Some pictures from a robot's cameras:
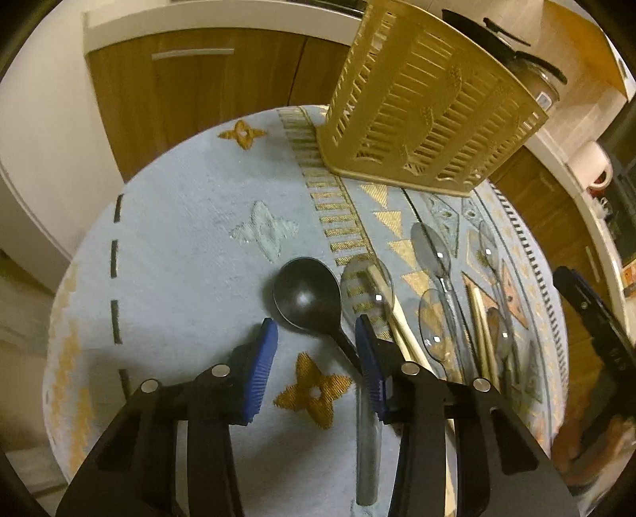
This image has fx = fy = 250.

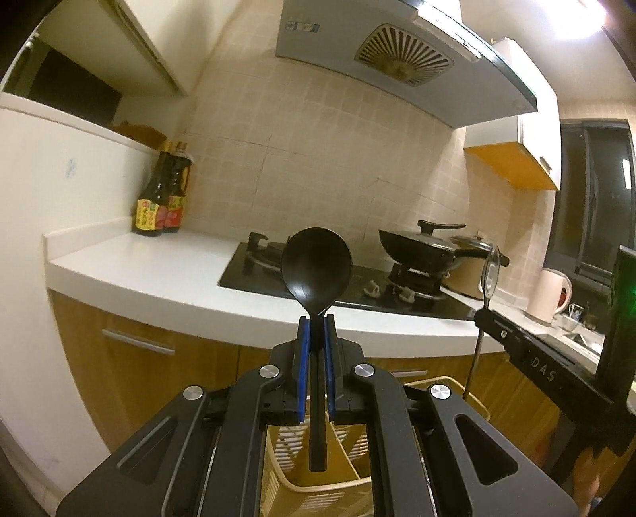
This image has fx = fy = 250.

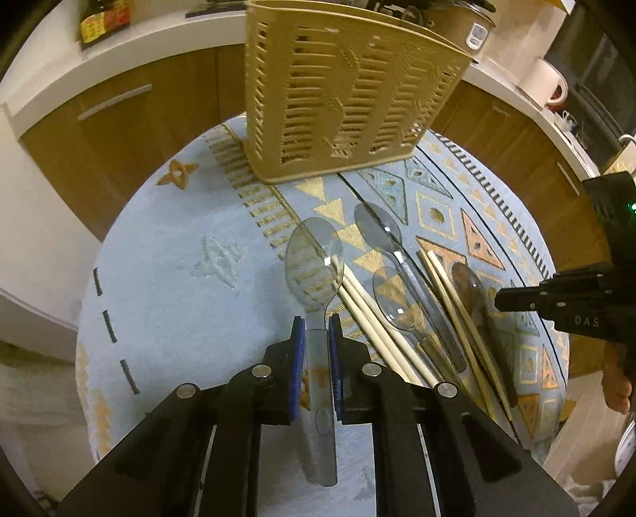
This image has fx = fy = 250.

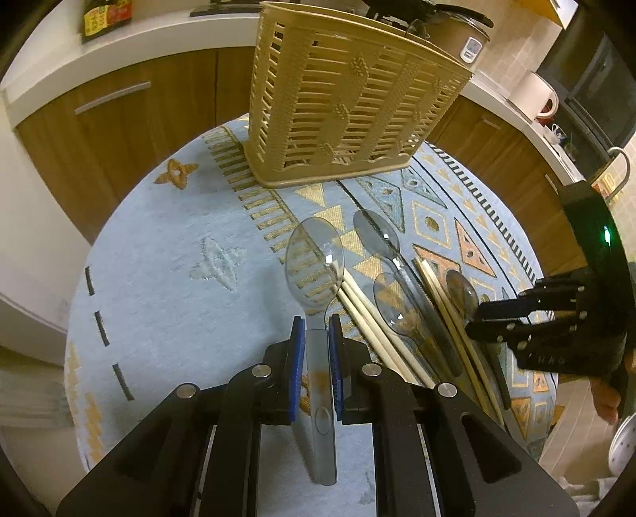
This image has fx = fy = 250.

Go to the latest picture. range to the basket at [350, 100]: 14cm
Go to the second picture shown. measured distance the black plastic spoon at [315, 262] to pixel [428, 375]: 48cm
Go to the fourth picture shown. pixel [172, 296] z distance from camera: 14cm
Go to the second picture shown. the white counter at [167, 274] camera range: 37cm
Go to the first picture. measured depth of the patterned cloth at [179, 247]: 13cm
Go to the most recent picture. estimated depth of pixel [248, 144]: 20cm
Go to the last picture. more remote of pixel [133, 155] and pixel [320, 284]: pixel [133, 155]
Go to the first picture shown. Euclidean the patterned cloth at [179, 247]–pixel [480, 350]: 23cm
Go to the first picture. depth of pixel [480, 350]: 16cm
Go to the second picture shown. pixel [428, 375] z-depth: 46cm
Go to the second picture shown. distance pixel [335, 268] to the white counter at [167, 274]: 36cm
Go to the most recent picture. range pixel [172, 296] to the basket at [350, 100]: 18cm
